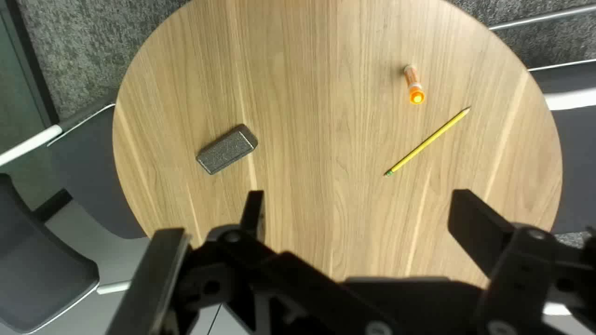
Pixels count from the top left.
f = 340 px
Input: Quick one: the dark grey eraser near (227, 150) or the marker near (412, 84), which is farther out from the camera?
[a] the dark grey eraser [b] the marker
Output: [a] the dark grey eraser
Input: Give the 3D distance separating the yellow pencil near (428, 140) and the marker near (412, 84).
[a] 3.9 centimetres [b] 7.2 centimetres [c] 24.7 centimetres [d] 13.4 centimetres
Output: [d] 13.4 centimetres
Input: How wide do my fingers need to spread to hold the dark grey eraser near (227, 150)?
[a] 5.8 centimetres [b] 9.9 centimetres [c] 16.8 centimetres [d] 3.4 centimetres
Output: [a] 5.8 centimetres
Input: Camera distance of the yellow pencil near (428, 140)?
[a] 223.0 centimetres [b] 432.4 centimetres [c] 115.0 centimetres [d] 59.3 centimetres
Output: [d] 59.3 centimetres
